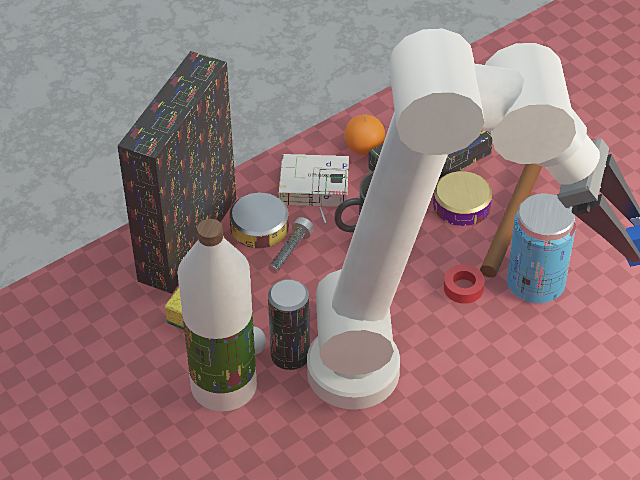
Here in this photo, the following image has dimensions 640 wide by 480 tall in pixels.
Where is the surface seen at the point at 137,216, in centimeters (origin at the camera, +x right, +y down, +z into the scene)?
(-24.4, -3.1, 202.8)

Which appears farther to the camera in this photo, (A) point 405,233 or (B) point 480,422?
(B) point 480,422

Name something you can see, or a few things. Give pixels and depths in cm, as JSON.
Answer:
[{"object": "box", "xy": [314, 180], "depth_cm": 223.2}]

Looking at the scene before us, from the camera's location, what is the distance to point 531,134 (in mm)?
1692

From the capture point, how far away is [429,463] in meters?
1.936

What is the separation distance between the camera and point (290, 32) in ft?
12.188

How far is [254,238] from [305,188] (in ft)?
0.394

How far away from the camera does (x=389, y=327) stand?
1917 millimetres

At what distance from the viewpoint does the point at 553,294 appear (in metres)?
2.095

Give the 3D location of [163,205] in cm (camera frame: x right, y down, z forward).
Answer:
(-20.6, -4.5, 199.5)

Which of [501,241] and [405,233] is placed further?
[501,241]

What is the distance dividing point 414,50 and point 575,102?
31.43 inches

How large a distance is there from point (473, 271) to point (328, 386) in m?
0.293

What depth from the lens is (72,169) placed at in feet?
11.179

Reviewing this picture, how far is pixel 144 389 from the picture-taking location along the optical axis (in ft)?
6.613

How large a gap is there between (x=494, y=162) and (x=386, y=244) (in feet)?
1.818

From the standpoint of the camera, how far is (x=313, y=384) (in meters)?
1.997

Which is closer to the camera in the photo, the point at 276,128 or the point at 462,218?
the point at 462,218
